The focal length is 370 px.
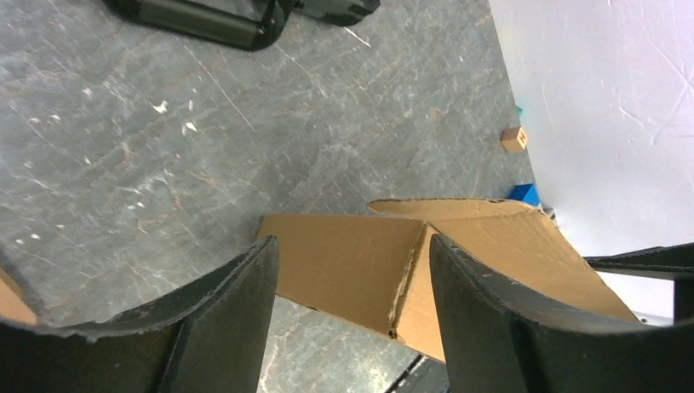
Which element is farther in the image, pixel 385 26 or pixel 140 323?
pixel 385 26

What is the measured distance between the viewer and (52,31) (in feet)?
0.806

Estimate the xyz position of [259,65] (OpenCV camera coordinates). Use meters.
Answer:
(-0.081, -0.121, 0.341)

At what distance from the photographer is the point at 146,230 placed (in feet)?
0.892

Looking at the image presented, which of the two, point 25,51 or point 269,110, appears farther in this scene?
point 269,110

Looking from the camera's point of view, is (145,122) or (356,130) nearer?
(145,122)

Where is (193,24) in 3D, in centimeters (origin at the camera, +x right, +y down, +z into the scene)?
(-11.9, -13.4, 28.7)

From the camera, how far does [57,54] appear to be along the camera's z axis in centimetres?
24.7

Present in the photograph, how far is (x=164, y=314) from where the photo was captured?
0.242ft

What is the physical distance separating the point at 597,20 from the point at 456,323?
67.7cm

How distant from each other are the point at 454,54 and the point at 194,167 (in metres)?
0.432

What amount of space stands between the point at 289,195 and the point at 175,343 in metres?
0.287

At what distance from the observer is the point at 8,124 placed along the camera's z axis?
22.9 cm

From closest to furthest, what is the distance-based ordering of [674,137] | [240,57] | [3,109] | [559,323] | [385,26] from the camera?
[559,323]
[3,109]
[240,57]
[385,26]
[674,137]

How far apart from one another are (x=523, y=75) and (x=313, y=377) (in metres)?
0.637

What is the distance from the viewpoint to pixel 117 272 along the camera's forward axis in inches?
10.17

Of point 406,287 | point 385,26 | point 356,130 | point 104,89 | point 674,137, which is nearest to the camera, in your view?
point 406,287

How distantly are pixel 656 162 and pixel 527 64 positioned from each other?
0.894 ft

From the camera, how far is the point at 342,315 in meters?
0.206

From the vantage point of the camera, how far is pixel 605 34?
0.572 meters

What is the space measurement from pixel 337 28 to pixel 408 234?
30.0 centimetres

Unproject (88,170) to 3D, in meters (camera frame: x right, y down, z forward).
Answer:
(-0.175, -0.018, 0.252)

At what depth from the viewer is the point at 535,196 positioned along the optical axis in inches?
24.58
